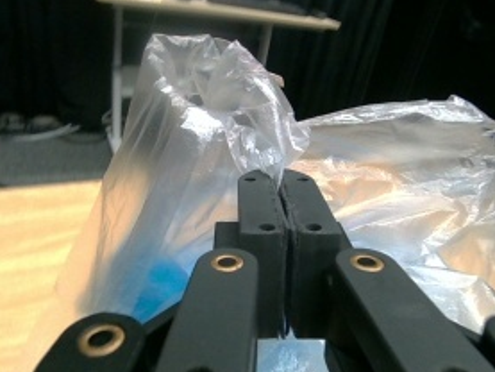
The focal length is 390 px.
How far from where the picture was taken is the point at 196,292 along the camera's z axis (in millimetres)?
63

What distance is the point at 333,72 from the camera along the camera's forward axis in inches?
96.42

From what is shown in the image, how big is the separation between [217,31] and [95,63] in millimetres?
630

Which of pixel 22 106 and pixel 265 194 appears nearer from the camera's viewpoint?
pixel 265 194

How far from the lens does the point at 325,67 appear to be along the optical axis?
2.414 metres

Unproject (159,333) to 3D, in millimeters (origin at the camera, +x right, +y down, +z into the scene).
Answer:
(-14, 24, 64)

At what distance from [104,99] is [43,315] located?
175.0 cm

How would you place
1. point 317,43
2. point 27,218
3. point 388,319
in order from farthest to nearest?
1. point 317,43
2. point 27,218
3. point 388,319

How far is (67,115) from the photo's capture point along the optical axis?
1.945 metres

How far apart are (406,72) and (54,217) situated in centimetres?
160.7

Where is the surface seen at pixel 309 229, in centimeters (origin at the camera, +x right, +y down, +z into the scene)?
(1.3, 0.9, 8.3)

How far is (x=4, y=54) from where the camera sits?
1.794m

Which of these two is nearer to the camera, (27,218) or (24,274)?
(24,274)

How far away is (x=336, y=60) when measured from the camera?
241.3cm

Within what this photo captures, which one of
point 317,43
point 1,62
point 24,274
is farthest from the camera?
point 317,43

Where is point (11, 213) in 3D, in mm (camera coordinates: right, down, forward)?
(-279, 33, 448)

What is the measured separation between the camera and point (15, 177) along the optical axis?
60.30 inches

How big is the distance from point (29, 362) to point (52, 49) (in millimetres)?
1843

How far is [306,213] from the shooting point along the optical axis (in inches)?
3.48

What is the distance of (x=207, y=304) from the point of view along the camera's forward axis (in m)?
0.060

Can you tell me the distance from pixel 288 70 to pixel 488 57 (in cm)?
117.7

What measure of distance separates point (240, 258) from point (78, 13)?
1.994 m

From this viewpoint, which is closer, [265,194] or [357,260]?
[357,260]
